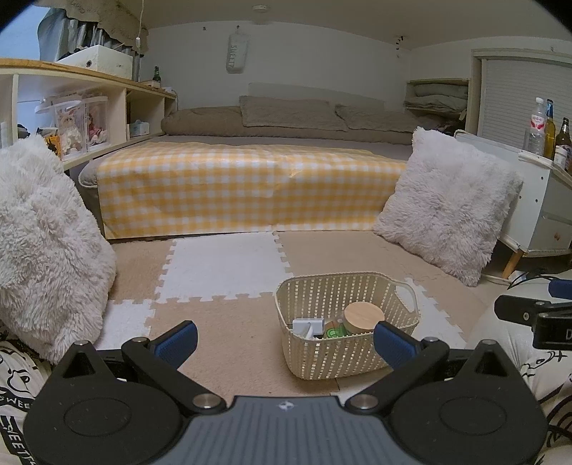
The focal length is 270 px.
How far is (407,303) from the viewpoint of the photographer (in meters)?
0.512

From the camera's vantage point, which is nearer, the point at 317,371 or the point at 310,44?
the point at 317,371

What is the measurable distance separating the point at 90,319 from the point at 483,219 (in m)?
0.857

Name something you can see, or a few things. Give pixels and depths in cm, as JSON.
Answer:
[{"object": "low bed", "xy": [250, 179], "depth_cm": 67.3}, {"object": "wooden shelf", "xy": [89, 89], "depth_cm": 62.2}]

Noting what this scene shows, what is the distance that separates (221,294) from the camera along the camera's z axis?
1.703 feet

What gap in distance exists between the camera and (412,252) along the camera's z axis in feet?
2.316

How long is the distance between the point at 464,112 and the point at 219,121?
1724mm

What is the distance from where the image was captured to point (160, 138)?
1366 millimetres

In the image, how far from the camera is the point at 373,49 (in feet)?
5.552

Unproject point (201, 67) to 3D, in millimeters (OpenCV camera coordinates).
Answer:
(-643, -1486, 1574)

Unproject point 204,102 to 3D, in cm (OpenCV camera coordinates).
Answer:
(-61.8, -122.2, 172.6)

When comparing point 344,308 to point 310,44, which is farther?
point 310,44

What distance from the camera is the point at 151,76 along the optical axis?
1.517 m

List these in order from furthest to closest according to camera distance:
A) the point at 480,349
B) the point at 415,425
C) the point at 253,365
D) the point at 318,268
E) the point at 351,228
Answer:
the point at 351,228
the point at 318,268
the point at 253,365
the point at 480,349
the point at 415,425

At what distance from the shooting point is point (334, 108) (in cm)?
192.0

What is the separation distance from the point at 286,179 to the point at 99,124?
809 mm

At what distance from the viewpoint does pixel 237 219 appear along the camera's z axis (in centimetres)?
74.0

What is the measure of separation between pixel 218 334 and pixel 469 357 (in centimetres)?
40.3
